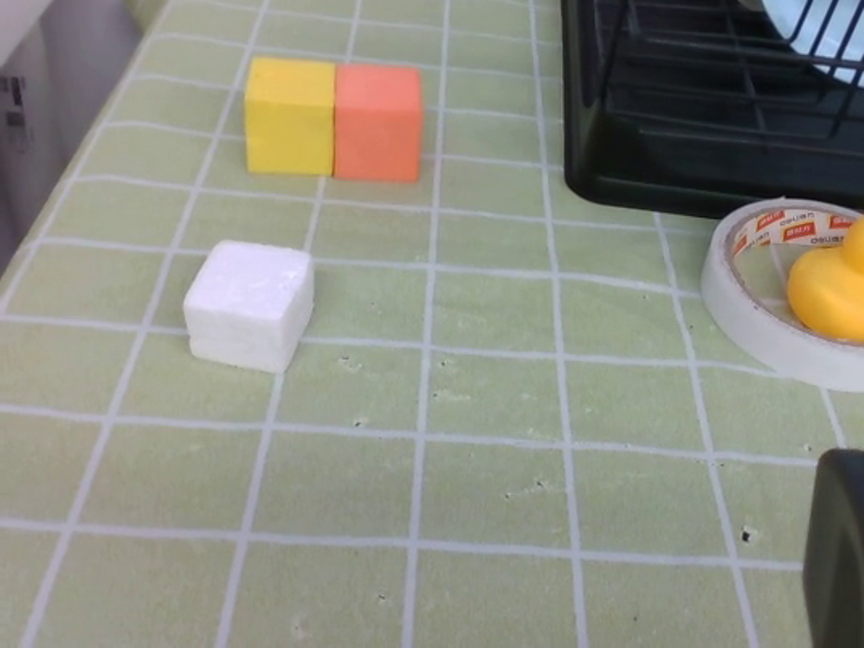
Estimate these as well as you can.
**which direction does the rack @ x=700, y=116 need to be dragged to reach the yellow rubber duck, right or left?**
right

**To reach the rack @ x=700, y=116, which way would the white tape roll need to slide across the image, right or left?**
left

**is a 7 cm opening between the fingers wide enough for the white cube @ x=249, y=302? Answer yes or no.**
yes

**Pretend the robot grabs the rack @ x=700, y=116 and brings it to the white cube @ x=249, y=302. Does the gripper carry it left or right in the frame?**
left

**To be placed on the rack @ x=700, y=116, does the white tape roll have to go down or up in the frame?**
up

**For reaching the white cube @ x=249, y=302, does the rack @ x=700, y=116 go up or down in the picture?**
down

